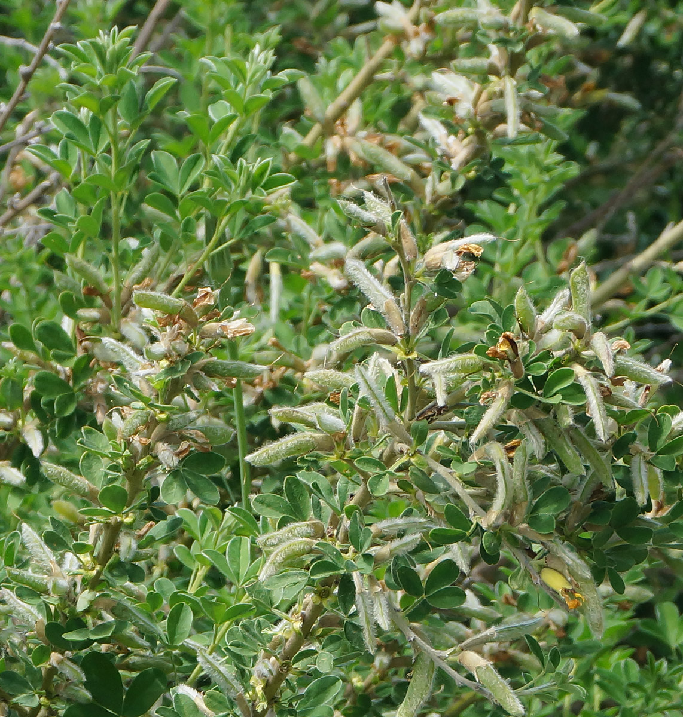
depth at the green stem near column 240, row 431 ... 46.6 cm
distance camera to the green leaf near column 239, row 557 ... 41.7 cm
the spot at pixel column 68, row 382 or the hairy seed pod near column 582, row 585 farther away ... The spot at pixel column 68, row 382
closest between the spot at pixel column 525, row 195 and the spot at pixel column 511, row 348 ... The spot at pixel column 511, row 348
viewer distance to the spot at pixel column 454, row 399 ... 40.1 cm
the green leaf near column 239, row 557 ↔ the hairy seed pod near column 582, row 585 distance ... 10.7 cm
